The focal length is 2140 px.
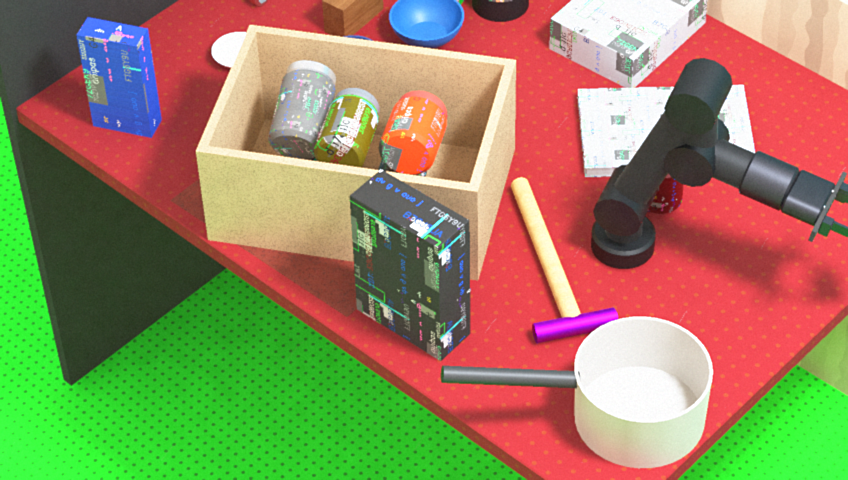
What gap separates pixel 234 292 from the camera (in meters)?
3.729

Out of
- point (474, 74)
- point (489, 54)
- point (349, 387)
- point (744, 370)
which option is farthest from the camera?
point (349, 387)

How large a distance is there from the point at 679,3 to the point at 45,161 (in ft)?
3.235

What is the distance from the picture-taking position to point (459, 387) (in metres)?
2.755

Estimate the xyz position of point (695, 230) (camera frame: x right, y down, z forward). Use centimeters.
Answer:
(37.3, -1.3, 293.9)

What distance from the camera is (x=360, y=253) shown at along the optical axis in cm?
276.0

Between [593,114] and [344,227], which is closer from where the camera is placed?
[344,227]

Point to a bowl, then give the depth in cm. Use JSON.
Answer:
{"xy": [426, 21], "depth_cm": 324.7}

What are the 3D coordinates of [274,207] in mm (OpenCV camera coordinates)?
(-201, -44, 2868)

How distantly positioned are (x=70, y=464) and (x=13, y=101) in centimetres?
66.7

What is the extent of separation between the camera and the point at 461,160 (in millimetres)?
3039

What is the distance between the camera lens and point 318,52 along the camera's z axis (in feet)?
9.805

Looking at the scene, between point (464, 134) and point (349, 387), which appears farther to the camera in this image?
point (349, 387)

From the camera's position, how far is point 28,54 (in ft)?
10.179

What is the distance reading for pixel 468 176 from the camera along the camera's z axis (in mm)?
3017

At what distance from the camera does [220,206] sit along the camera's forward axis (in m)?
2.891

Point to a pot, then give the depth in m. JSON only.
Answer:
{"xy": [625, 390], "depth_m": 2.741}

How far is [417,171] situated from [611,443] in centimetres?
49.8

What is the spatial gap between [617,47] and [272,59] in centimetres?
50.5
